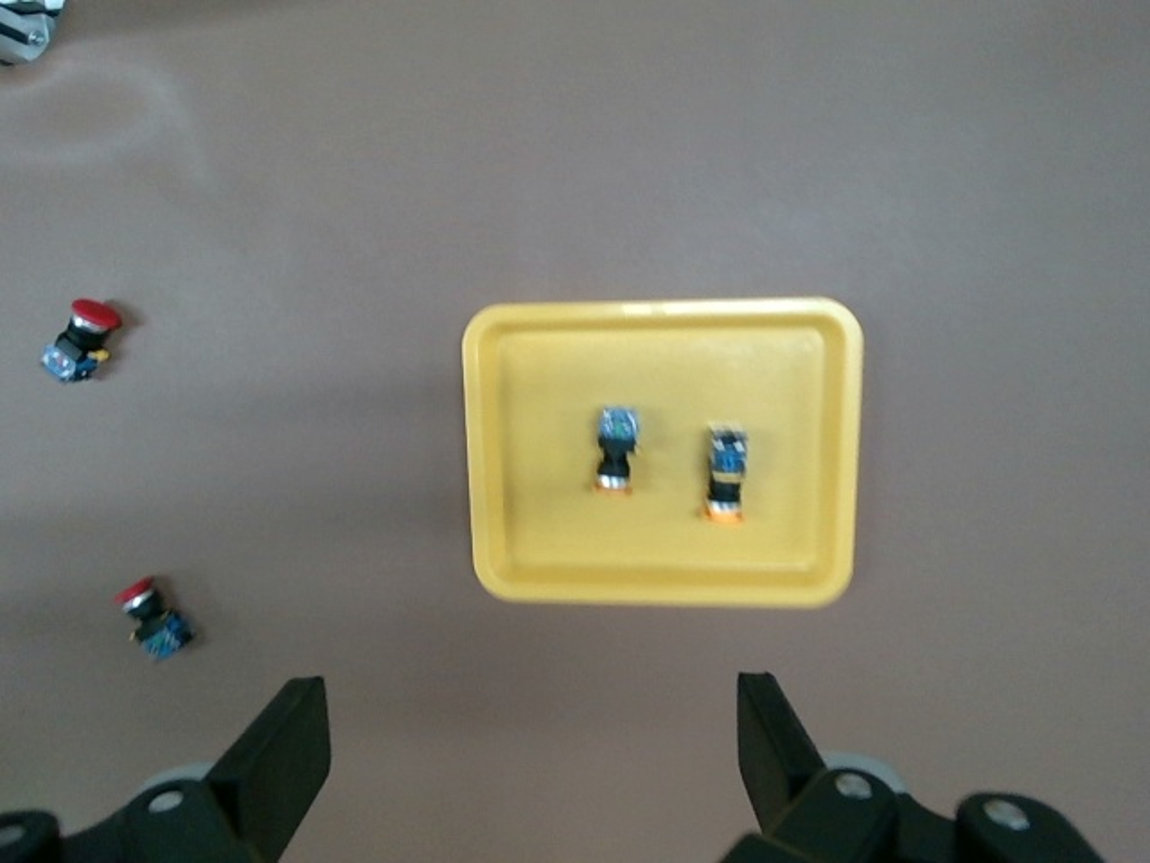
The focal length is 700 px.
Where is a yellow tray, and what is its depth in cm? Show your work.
Pixel: (773, 367)
Opposite edges: (468, 452), (856, 452)
Span in the image = 856 - 468 = 388 px
Actual span ≈ 33.4 cm
Distance = focal length * actual span / span in the image = 700 * 33.4 / 388 = 60.3 cm
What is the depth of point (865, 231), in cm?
57.5
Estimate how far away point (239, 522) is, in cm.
68.5
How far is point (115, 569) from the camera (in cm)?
71.0
